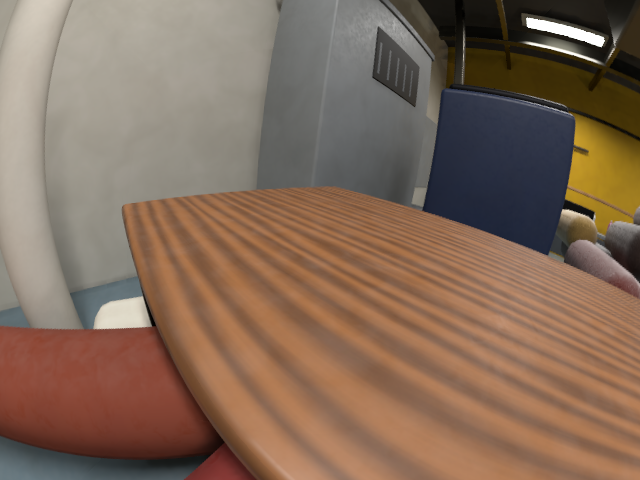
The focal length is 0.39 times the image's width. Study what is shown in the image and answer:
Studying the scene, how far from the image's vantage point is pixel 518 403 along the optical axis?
0.142 meters

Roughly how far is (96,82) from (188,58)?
0.668 metres

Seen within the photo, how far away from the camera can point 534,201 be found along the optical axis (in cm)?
122.6

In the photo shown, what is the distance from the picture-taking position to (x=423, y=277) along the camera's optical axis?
1.259ft

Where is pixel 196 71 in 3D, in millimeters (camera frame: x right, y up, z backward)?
(-878, 1198, -1311)

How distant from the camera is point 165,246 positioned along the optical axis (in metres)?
0.367

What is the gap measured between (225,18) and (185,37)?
0.370m

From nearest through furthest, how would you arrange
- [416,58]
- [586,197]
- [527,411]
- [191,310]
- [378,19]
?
[527,411]
[191,310]
[378,19]
[416,58]
[586,197]

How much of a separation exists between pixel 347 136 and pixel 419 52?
5.324 feet

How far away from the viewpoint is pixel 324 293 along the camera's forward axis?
1.015ft

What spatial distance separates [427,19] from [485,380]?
5898 mm

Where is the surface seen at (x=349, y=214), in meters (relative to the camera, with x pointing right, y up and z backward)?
(0.087, 0.076, -0.725)

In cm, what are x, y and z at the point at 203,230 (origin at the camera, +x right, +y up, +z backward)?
(-23.5, 1.9, -45.9)

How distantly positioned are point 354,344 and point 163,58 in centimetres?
191.6

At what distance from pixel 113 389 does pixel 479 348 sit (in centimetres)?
64.4

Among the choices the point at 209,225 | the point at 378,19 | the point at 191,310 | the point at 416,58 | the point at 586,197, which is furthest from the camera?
the point at 586,197

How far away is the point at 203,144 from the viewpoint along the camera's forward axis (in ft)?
5.220

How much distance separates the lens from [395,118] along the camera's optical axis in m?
2.000

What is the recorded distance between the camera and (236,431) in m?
0.126

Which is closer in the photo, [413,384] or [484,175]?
[413,384]

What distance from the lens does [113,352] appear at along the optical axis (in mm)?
382

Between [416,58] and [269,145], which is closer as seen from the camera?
[269,145]

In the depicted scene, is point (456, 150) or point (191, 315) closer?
point (191, 315)
